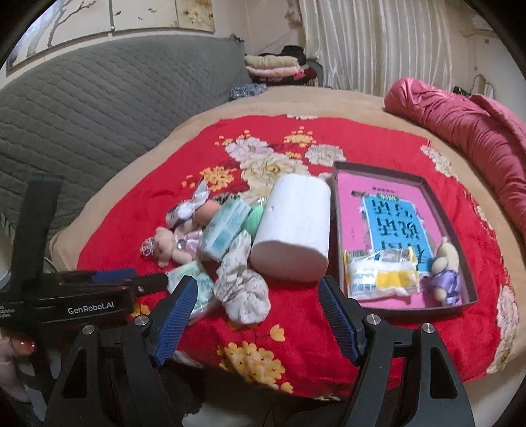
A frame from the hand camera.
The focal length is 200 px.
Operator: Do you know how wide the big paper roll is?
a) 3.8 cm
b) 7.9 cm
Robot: b)
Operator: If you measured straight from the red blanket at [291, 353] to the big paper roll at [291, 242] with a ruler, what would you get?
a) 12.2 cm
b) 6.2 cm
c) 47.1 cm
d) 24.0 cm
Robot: a)
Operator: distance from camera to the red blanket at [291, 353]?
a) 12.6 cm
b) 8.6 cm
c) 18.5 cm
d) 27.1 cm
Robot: c)
